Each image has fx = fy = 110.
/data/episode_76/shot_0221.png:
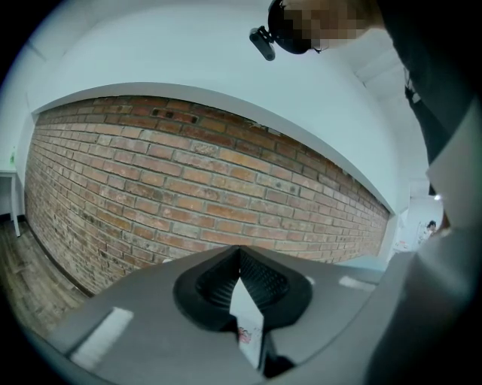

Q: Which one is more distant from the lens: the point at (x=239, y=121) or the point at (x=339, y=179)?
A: the point at (x=339, y=179)
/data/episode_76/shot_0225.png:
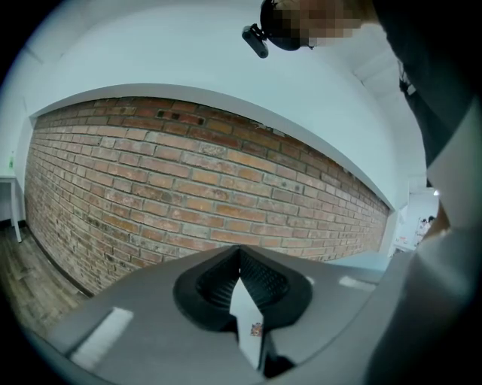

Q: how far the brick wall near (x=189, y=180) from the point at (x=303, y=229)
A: 61.8 centimeters
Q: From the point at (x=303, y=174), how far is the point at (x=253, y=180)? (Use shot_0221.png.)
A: 27.8 centimeters
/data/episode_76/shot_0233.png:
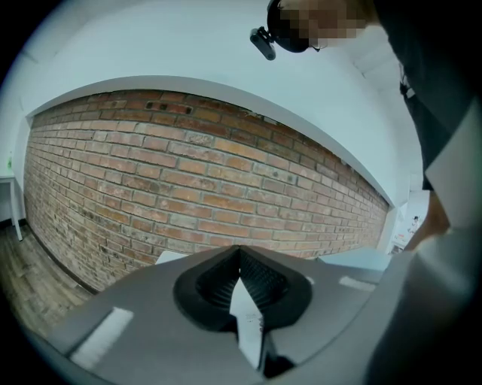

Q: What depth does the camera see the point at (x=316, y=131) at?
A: 40.1 centimeters
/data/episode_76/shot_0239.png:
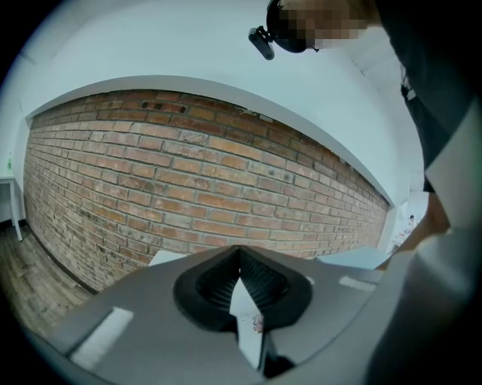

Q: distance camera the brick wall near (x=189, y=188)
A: 41.5 centimeters
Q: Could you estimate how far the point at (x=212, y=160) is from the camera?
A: 42.7 centimeters
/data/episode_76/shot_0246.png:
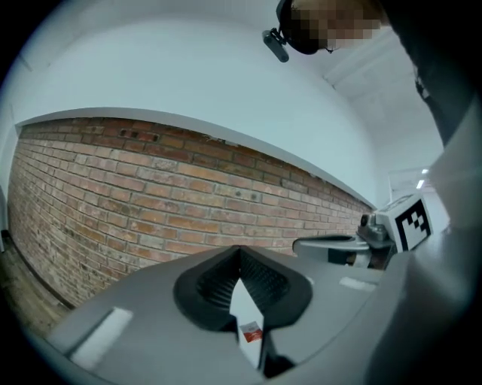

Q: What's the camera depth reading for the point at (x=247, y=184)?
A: 55.0 centimeters
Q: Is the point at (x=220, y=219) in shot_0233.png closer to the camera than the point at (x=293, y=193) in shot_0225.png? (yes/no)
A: yes
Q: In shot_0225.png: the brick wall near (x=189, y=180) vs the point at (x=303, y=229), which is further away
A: the point at (x=303, y=229)
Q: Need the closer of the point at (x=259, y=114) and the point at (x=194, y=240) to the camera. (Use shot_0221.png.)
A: the point at (x=259, y=114)
